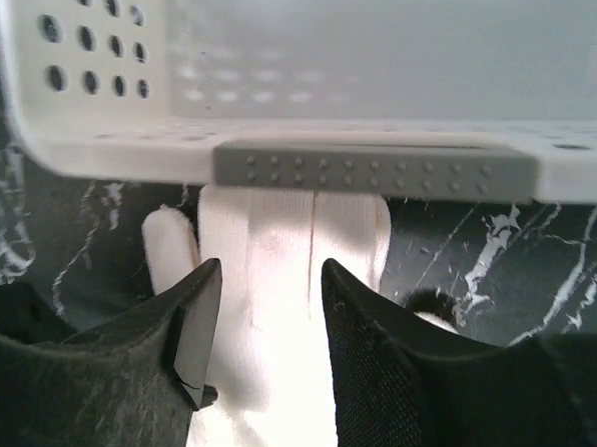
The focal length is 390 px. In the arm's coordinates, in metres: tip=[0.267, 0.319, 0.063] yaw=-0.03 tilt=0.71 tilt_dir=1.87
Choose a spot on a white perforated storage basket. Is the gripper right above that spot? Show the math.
White perforated storage basket: at (135, 72)
Going straight down, the gripper lands at: (293, 243)
Gap right in the picture ≈ -0.064 m
Gap up in the picture ≈ 0.075 m
Picture right, in the arm's axes = (cos(yaw), sin(yaw)) = (cos(-0.03), sin(-0.03)) = (1.000, -0.030)
Picture up, in the arm's axes = (-sin(yaw), cos(yaw)) = (0.030, 1.000)
Move = gap right · picture right + gap up · picture up = -0.064 · (1.000, -0.030) + 0.075 · (0.030, 1.000) = (-0.062, 0.077) m
Goal = tip + move = (0.267, 0.319) + (-0.062, 0.077) = (0.205, 0.396) m
Distance to move = √((-0.062)² + 0.077²) = 0.099 m
Lined up (within 0.02 m)? 0.099 ≥ 0.02, so no
